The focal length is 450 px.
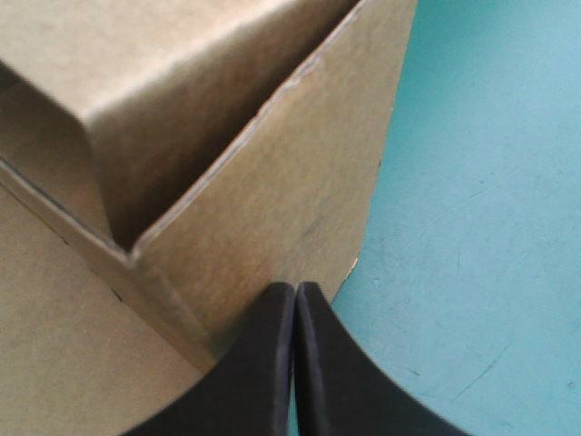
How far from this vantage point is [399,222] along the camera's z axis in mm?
263

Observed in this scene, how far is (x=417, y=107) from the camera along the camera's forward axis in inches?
11.88

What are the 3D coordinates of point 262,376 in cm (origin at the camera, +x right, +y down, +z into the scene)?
(-0.4, 3.0, 7.5)

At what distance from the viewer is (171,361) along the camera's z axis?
23.4cm

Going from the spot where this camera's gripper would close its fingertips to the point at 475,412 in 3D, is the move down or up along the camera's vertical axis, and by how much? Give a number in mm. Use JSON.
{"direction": "down", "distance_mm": 70}

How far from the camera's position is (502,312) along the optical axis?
235 mm

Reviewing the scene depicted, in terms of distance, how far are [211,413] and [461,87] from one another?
294mm

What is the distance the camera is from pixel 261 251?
107 mm

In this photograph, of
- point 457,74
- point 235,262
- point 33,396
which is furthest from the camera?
point 457,74

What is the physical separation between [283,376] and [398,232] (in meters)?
0.194

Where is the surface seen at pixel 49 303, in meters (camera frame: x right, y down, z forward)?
(-0.134, 0.060, 0.253)

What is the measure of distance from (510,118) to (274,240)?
0.241m

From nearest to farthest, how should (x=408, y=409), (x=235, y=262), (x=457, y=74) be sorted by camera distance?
1. (x=408, y=409)
2. (x=235, y=262)
3. (x=457, y=74)

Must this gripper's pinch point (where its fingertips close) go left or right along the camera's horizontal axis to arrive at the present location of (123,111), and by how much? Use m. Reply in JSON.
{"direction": "left", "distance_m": 0.026}

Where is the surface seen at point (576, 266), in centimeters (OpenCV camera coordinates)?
(15.4, 3.7, 24.3)

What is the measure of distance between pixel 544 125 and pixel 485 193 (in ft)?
0.214

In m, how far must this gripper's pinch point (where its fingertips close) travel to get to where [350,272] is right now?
0.131

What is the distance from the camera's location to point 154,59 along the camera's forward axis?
0.069 m

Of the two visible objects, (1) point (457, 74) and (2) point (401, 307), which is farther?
(1) point (457, 74)

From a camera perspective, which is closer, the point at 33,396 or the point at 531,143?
the point at 33,396

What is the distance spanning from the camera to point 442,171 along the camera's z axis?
0.909ft

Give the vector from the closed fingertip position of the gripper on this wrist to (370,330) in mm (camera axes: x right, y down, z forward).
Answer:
(41, 37, 112)

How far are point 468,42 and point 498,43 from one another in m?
0.020

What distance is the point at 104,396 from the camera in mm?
227

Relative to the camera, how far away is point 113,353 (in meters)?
0.237

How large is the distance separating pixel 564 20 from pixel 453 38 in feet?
0.268

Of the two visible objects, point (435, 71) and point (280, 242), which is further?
point (435, 71)
